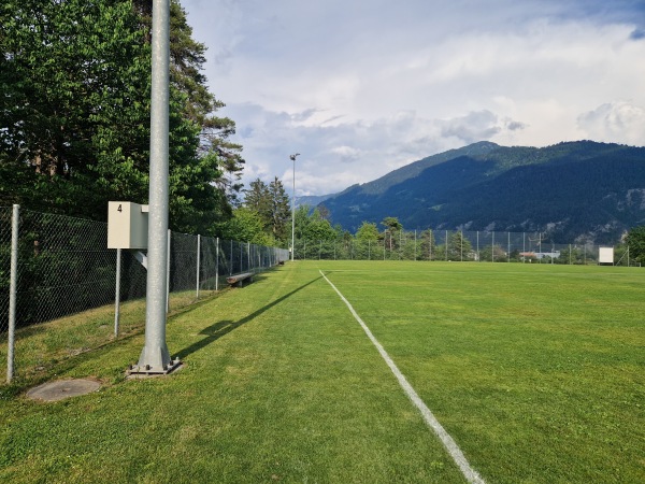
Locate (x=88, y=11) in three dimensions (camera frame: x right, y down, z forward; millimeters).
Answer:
(-6979, -6882, 13031)

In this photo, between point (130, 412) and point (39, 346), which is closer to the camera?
point (130, 412)

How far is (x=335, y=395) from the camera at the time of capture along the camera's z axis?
4.99 meters

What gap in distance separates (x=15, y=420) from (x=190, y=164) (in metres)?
13.5

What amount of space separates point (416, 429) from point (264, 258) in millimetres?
32817

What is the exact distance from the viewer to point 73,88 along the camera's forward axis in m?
12.6

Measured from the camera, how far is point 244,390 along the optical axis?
16.8 feet

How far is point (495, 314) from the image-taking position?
11367 millimetres

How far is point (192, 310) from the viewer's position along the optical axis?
38.8 ft

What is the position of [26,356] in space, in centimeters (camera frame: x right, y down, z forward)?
(-450, 174, 663)

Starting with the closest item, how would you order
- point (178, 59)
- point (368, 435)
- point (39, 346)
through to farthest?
point (368, 435)
point (39, 346)
point (178, 59)

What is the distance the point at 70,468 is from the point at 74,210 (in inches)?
424

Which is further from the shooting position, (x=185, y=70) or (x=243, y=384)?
(x=185, y=70)

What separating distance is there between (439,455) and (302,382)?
2.28 m

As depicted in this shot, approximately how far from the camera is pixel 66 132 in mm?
13070

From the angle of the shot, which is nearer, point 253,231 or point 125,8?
point 125,8

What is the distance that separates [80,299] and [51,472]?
812 cm

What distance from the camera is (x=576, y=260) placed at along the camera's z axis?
67.9 m

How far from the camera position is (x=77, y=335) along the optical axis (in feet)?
26.9

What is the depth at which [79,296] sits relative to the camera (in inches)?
409

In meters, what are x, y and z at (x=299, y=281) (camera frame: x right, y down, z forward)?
(-1.19, 2.03, 22.55)

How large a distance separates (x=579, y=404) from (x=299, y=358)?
3.68m

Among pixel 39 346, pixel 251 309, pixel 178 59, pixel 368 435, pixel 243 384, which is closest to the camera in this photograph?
pixel 368 435
